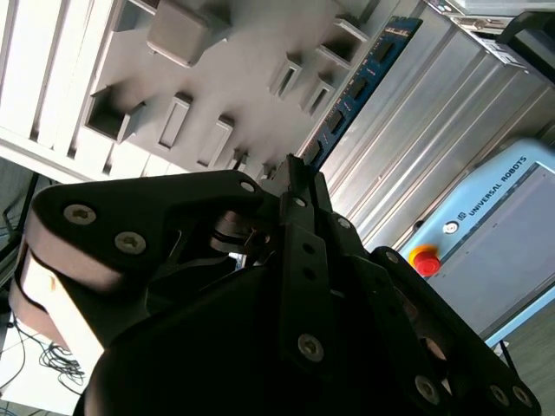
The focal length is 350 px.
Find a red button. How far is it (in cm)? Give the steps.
Location: (427, 263)
Edges: (419, 253), (434, 274)
Apparent span = √((434 - 419)² + (274 - 253)²) = 26 px
True span ≈ 3.1 cm
Depth = focal length × true span / apparent span = 350 × 3.1 / 26 = 41.7 cm
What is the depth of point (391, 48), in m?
0.148
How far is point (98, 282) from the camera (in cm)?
7.1
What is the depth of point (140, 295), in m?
0.076
